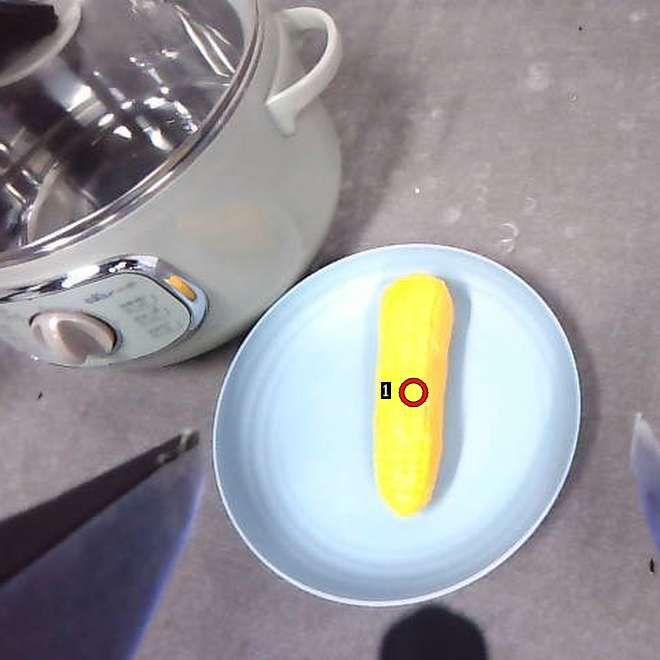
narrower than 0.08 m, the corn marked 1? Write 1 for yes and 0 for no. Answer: 1
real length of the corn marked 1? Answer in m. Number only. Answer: 0.129
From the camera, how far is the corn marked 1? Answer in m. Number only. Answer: 0.311
